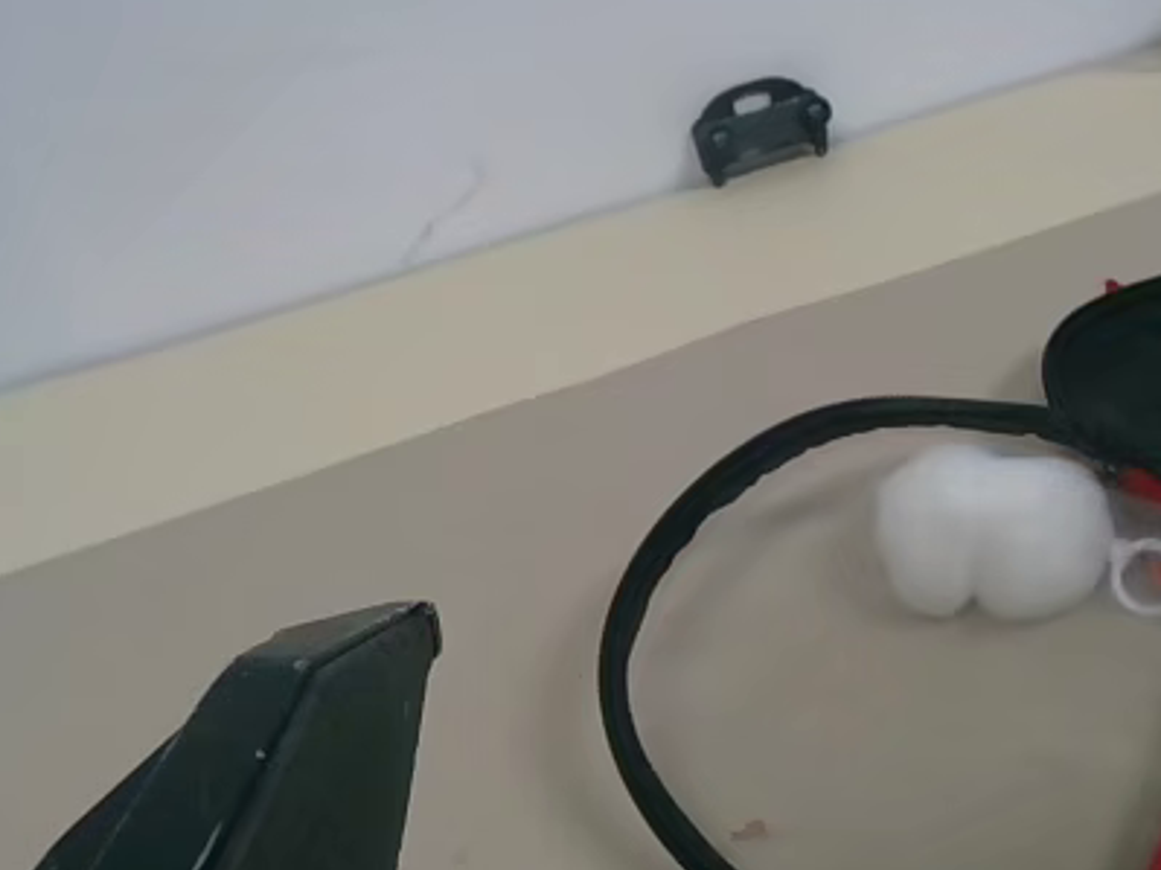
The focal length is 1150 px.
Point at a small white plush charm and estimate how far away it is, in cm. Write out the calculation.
Position in the image: (984, 525)
Opposite edges: (1034, 458), (1034, 618)
Size in pixels = 618 − 458 = 160 px
Actual size ≈ 4.4 cm
Depth = focal length × actual size ÷ size in pixels = 1150 × 4.4 ÷ 160 = 31.6 cm
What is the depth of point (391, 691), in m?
0.087
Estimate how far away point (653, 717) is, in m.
0.316
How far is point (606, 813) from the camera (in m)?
0.293
